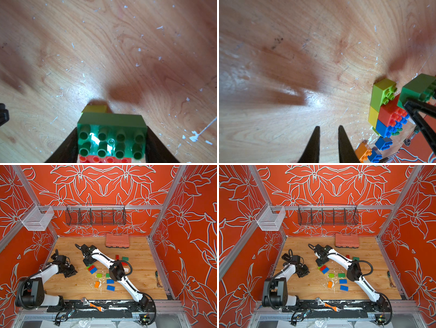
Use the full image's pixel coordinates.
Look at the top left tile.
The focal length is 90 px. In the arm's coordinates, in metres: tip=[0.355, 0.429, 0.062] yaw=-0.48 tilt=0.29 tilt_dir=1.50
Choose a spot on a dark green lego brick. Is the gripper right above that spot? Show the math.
Dark green lego brick: at (110, 119)
Going straight down, the gripper lands at: (112, 131)
Gap right in the image ≈ -0.001 m
Gap up in the image ≈ 0.019 m
Image right, in the arm's axes = (cos(yaw), sin(yaw)) = (cos(-0.48), sin(-0.48)) = (0.887, -0.462)
Image up, in the arm's axes = (-sin(yaw), cos(yaw)) = (0.462, 0.887)
Move = gap right * image right + gap up * image up = -0.001 * (0.887, -0.462) + 0.019 * (0.462, 0.887) = (0.008, 0.017) m
Goal = tip + move = (0.355, 0.429) + (0.008, 0.017) = (0.363, 0.446) m
Distance to move = sqrt(0.008^2 + 0.017^2) = 0.019 m
Lined up (within 0.02 m)? 0.019 < 0.02, so yes
